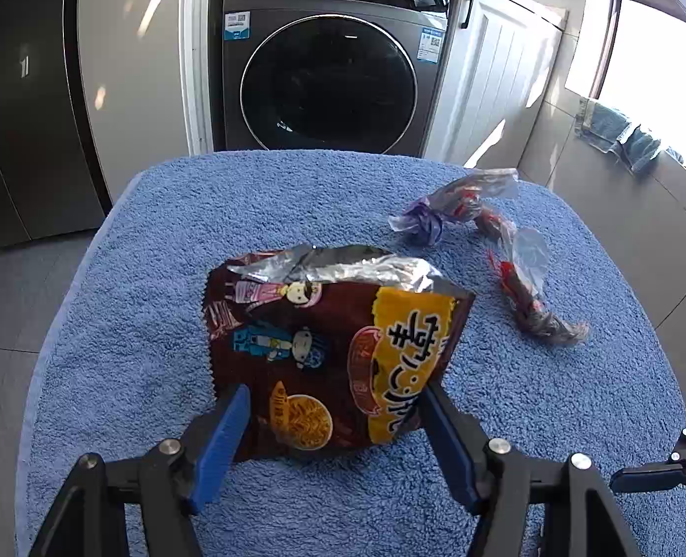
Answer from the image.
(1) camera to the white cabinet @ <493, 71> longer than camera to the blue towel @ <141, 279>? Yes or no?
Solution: Yes.
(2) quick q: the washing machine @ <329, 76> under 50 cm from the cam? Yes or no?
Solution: No.
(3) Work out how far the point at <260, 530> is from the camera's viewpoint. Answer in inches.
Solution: 3.7 in.
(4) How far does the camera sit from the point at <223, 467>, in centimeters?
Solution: 7.4 cm.
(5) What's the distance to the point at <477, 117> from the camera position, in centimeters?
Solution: 83.3 cm.
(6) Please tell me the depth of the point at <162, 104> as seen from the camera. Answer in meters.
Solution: 0.597 m.
